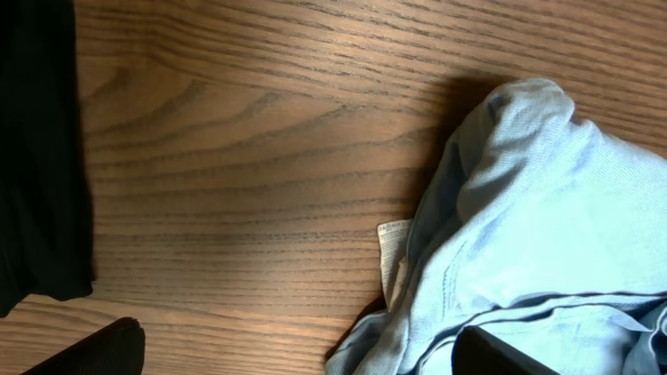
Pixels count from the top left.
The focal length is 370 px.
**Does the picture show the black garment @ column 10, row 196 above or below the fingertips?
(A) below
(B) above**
(B)

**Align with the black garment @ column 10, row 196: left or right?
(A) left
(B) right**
(A)

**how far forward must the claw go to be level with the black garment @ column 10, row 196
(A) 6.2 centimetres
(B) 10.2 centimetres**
(A)

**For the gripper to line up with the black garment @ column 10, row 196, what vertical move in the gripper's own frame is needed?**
Up: 1.2 centimetres.

